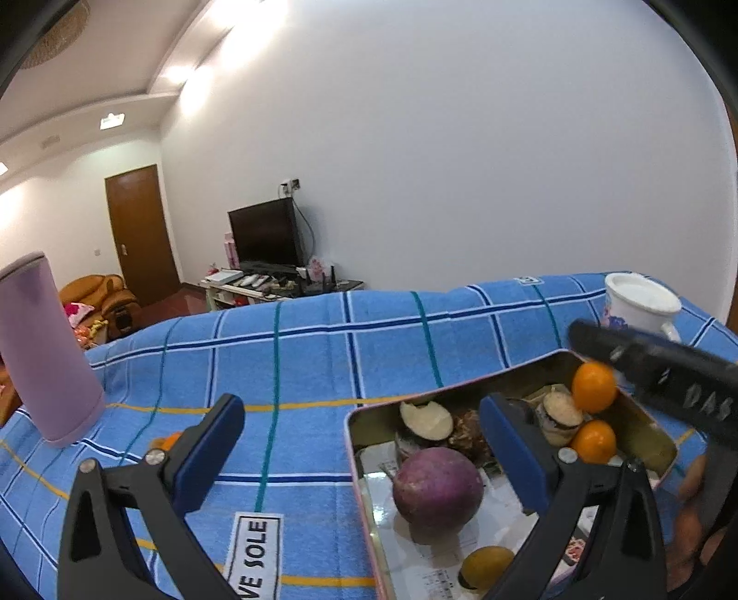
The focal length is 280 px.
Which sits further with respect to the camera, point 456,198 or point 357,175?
point 357,175

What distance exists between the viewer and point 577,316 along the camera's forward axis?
27.0 cm

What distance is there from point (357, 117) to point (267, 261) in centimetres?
113.8

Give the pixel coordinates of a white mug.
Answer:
(639,300)

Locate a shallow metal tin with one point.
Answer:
(358, 466)

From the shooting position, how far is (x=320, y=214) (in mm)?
1622

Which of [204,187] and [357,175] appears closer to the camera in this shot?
[357,175]

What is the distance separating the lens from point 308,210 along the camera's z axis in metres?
1.665

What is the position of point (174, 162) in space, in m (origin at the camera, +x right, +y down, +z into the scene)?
(-2.480, -2.032, 2.729)

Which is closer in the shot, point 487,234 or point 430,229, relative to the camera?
point 487,234

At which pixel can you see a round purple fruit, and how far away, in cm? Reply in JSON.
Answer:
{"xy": [438, 492], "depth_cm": 11.3}

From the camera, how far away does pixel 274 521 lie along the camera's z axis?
144 mm

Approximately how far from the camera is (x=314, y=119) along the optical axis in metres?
1.356

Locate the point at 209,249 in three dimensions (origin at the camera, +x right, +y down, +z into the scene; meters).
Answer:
(-1.695, -0.736, 2.771)

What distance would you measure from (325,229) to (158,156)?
3.706 m

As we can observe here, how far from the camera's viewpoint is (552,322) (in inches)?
10.65

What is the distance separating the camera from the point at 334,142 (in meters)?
1.351

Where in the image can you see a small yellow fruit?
[487,566]

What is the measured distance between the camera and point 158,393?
26.3 centimetres

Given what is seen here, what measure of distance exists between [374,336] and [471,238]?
1055 millimetres

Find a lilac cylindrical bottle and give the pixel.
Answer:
(44, 351)

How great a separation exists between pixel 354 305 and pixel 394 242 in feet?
3.835
